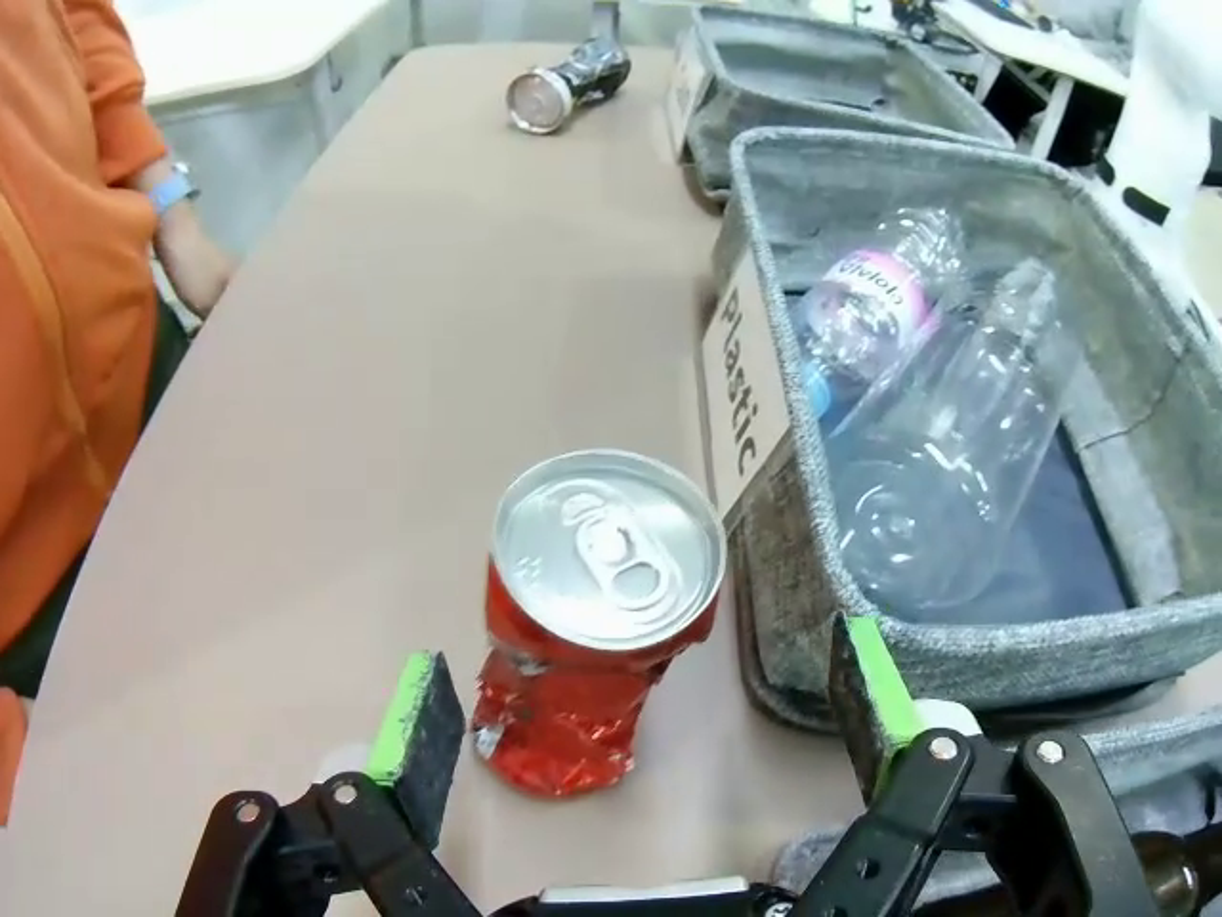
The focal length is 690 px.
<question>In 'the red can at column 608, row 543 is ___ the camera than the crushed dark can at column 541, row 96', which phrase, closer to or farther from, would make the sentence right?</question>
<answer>Closer to</answer>
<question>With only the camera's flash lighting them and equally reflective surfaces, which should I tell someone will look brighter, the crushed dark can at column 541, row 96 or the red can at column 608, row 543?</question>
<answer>The red can</answer>
